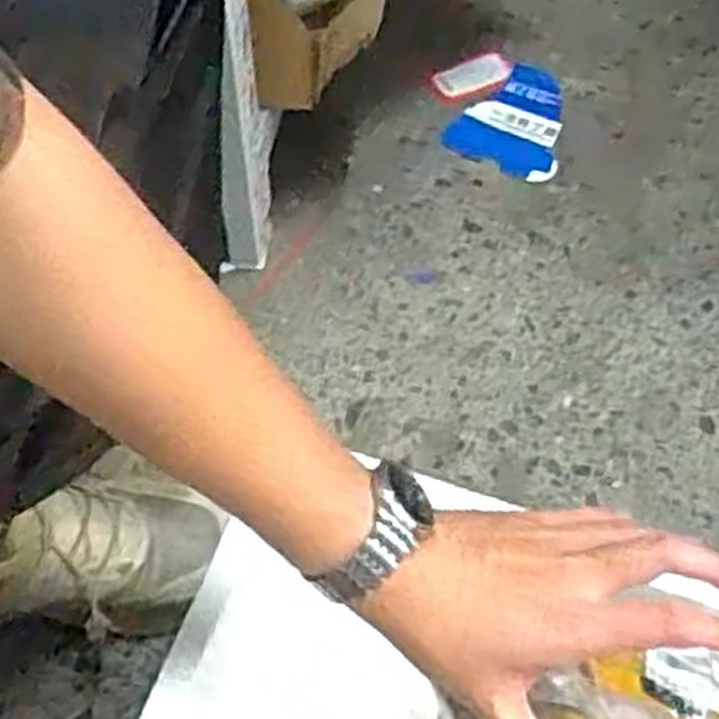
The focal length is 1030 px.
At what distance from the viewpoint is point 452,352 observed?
0.87 m

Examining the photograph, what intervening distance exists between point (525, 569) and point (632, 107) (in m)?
0.66

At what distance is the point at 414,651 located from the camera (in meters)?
0.48

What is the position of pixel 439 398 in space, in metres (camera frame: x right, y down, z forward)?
(0.065, 0.031, 0.846)

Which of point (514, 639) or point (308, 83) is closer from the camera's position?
point (514, 639)

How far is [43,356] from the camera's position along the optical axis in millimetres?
396

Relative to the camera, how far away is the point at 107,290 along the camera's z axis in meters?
0.38

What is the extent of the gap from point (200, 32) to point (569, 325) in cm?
45.7

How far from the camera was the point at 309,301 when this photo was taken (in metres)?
0.89

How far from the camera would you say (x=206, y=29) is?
1.757 ft

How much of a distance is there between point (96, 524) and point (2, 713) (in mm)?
149

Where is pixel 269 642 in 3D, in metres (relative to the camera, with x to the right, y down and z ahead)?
(-0.056, 0.174, 0.654)

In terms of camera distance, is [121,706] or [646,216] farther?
[646,216]

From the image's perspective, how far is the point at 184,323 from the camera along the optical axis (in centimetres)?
39.5

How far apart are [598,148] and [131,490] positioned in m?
0.55

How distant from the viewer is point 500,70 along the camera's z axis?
102.3 centimetres

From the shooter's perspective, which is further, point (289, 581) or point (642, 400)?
point (642, 400)

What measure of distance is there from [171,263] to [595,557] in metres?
0.24

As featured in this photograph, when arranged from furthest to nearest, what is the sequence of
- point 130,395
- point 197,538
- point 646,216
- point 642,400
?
point 646,216
point 642,400
point 197,538
point 130,395

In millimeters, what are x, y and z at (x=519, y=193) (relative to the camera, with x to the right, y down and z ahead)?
(150, -156, 960)

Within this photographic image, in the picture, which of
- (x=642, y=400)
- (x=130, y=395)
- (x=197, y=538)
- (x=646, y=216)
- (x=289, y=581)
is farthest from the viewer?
(x=646, y=216)

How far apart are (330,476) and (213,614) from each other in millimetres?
176

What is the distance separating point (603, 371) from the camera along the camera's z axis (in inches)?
33.90
